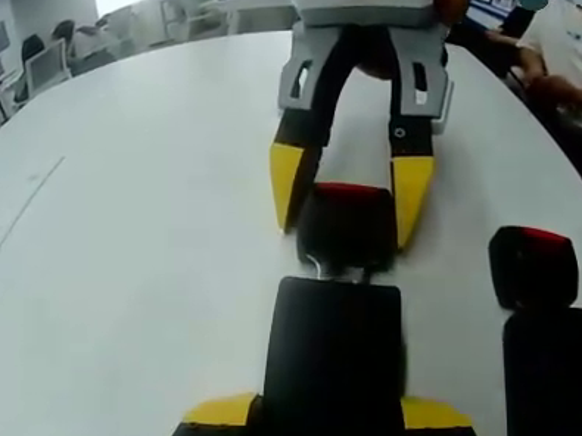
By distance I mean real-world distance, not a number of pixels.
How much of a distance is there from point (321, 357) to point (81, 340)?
0.146m

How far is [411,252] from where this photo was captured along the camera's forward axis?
0.169 m

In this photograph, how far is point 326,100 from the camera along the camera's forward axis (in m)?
0.184

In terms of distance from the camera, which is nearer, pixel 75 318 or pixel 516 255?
pixel 516 255

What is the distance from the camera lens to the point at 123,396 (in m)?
0.123

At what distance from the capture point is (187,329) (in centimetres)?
14.8

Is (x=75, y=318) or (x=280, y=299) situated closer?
(x=280, y=299)

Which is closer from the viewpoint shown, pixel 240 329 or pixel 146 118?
pixel 240 329

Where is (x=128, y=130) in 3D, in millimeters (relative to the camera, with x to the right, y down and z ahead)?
(-187, -104, 316)

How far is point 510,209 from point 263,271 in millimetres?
180

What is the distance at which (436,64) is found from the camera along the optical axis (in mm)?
148

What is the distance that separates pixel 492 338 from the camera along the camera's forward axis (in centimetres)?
12.7

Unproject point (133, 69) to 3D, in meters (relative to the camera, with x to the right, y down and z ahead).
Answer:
(-0.323, -0.304, 0.524)

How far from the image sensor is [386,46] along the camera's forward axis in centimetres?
17.4

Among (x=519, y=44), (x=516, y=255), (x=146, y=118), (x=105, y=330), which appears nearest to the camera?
(x=516, y=255)

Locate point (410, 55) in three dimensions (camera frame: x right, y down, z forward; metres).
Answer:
(0.066, -0.096, 0.153)

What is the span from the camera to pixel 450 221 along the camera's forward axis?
0.183 meters

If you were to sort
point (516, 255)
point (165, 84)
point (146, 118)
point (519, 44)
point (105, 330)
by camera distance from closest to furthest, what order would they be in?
1. point (516, 255)
2. point (105, 330)
3. point (146, 118)
4. point (165, 84)
5. point (519, 44)

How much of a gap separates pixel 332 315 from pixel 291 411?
0.145 ft

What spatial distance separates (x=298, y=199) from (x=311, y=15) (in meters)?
0.118

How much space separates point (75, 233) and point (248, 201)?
14.7cm

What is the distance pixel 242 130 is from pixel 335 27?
13.5 cm

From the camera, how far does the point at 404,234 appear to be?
0.517 feet
